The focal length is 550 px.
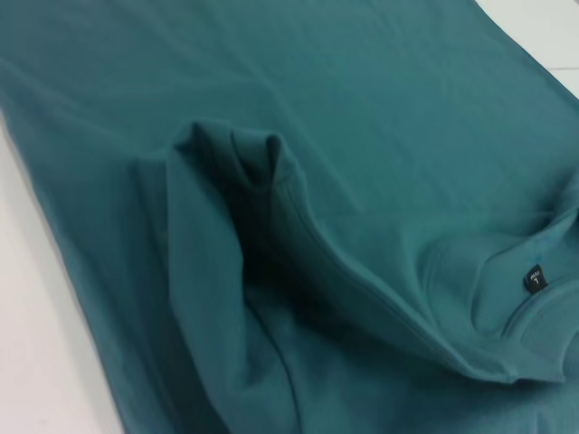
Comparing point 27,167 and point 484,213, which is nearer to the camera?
point 27,167

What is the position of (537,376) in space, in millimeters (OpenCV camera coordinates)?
(128, 79, 281)

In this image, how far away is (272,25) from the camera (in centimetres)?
44.4

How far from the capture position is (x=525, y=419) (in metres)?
0.27

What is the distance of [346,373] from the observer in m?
0.24

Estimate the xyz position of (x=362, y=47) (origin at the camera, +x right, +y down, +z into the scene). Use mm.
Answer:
(67, -149, 475)

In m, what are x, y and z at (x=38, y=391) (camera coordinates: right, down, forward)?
(-0.091, 0.064, 0.207)

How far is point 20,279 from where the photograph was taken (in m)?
0.23

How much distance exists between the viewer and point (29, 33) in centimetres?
33.2

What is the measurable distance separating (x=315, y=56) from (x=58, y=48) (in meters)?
0.19

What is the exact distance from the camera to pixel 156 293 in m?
0.25

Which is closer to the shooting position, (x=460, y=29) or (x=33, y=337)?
(x=33, y=337)

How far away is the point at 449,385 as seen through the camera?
0.865 feet

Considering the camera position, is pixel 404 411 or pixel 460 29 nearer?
pixel 404 411

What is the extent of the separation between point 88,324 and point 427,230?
21.1 cm

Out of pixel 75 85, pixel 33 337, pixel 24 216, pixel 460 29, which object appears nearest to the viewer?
pixel 33 337

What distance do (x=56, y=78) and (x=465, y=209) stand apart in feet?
0.89

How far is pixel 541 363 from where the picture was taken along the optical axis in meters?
0.29

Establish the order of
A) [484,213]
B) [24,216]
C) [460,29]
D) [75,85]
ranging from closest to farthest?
1. [24,216]
2. [75,85]
3. [484,213]
4. [460,29]

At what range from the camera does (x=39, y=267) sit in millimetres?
239

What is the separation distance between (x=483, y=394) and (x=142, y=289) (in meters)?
0.17

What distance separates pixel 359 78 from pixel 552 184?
6.76 inches

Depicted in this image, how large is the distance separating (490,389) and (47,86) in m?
0.28
